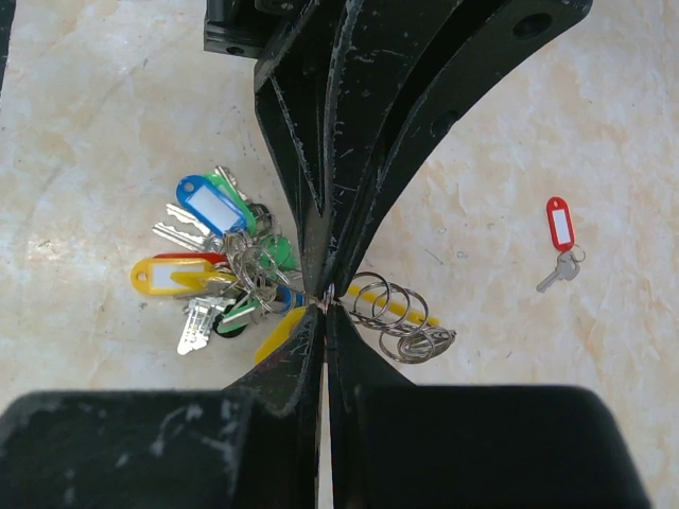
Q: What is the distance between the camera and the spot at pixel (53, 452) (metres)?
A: Roughly 0.031 metres.
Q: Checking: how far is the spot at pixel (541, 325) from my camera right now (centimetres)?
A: It's 34.9 centimetres away.
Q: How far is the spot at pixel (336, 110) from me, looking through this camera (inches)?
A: I'd say 3.9 inches.
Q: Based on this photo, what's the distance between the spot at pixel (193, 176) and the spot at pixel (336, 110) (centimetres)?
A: About 18.4 centimetres, straight-line.
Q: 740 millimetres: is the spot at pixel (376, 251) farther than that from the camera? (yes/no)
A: no
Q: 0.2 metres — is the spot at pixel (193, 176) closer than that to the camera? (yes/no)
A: no
